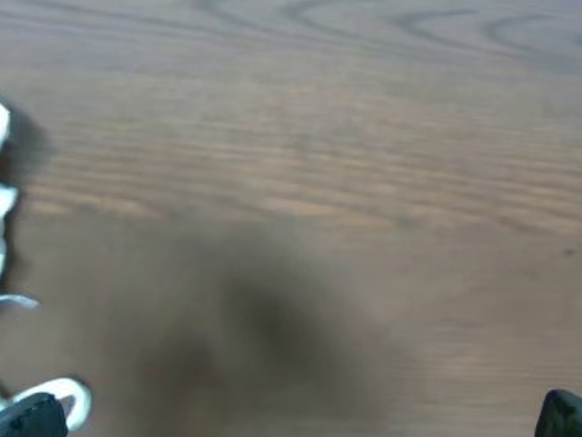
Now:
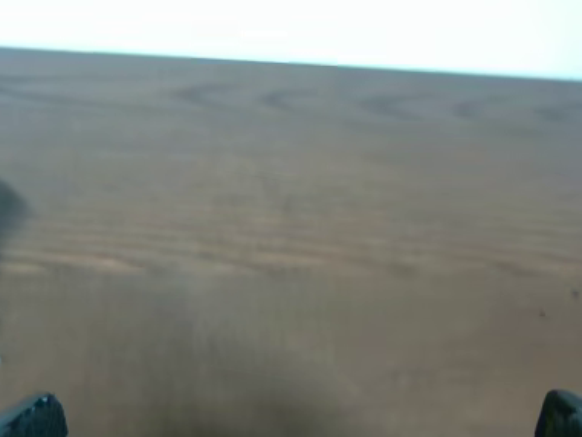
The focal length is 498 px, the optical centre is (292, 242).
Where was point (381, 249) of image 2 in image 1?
[390, 199]
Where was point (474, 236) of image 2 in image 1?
[484, 187]
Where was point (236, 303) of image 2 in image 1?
[248, 252]
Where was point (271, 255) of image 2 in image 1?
[283, 202]
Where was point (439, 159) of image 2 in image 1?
[461, 95]
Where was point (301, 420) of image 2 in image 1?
[302, 369]
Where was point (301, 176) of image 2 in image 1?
[318, 111]
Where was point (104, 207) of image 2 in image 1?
[122, 142]
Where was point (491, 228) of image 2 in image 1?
[502, 179]
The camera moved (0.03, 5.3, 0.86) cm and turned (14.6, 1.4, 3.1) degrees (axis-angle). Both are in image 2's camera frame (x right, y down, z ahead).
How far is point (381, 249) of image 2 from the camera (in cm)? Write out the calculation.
In image 1: (390, 199)
Lens distortion: small
Without the rotation = (390, 199) rotated by (-14.6, -1.4, -3.1) degrees = (379, 322)
Shift in y = 322 − 249 = 73 px
Pixels from centre = 322 − 242 = 80 px
Depth = (focal length × move down − pixels from centre × move ahead) ÷ shift = (498 × 5.3 − 80 × 0.86) ÷ 73 = (2639.4 − 68.8) ÷ 73 = 2570.6 ÷ 73 = 35.2 cm
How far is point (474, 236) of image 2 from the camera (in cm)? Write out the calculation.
In image 1: (484, 187)
Lens distortion: small
Without the rotation = (484, 187) rotated by (-14.6, -1.4, -3.1) degrees = (471, 305)
Shift in y = 305 − 236 = 69 px
Pixels from centre = 305 − 242 = 63 px
Depth = (focal length × move down − pixels from centre × move ahead) ÷ shift = (498 × 5.3 − 63 × 0.86) ÷ 69 = (2639.4 − 54.18) ÷ 69 = 2585.22 ÷ 69 = 37.5 cm
